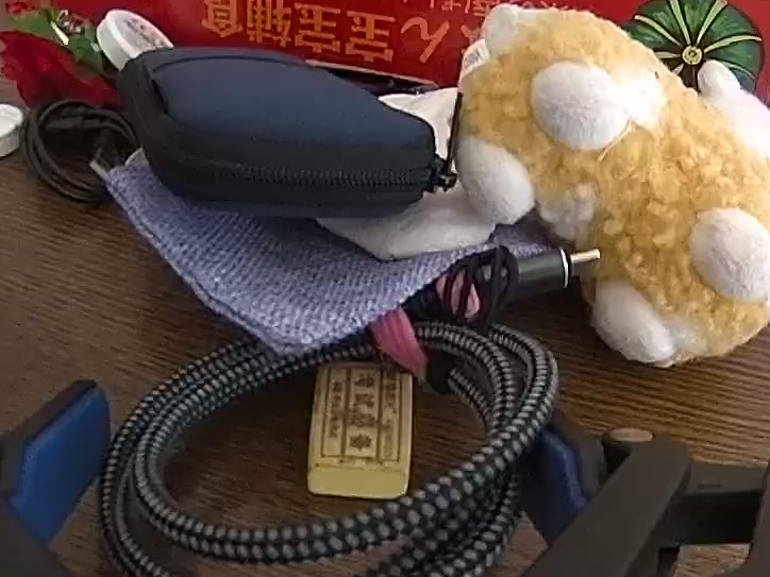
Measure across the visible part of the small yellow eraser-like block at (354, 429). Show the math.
Physical size ≈ 2.2 cm
Endpoints: (310, 427), (413, 433)
Size in pixels = sqrt((413 - 310)^2 + (433 - 427)^2) = 103 px
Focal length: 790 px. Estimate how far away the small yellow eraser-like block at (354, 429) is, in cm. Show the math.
Depth = focal length * physical size / size in pixels = 790 * 2.2 / 103 = 16.9 cm
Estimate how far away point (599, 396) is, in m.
0.186
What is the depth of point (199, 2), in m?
0.332
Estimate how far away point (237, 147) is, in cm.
16.6
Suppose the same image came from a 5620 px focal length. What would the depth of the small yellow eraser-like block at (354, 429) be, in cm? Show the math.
Depth = focal length * physical size / size in pixels = 5620 * 2.2 / 103 = 120.0 cm
